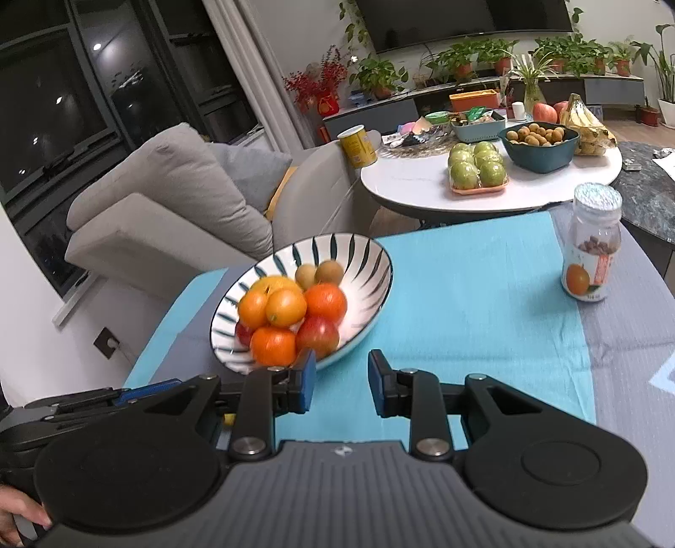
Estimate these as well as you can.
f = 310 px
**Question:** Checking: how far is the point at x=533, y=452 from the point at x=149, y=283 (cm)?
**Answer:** My estimate is 81.0 centimetres.

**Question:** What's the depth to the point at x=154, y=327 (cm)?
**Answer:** It's roughly 106.6 centimetres from the lens.

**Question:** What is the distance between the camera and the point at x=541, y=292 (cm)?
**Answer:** It's about 21.9 centimetres away.

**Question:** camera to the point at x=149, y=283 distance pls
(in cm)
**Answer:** The depth is 67.4 centimetres.

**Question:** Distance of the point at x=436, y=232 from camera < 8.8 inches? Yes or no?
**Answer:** No

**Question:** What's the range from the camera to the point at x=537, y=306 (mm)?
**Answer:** 210 millimetres.

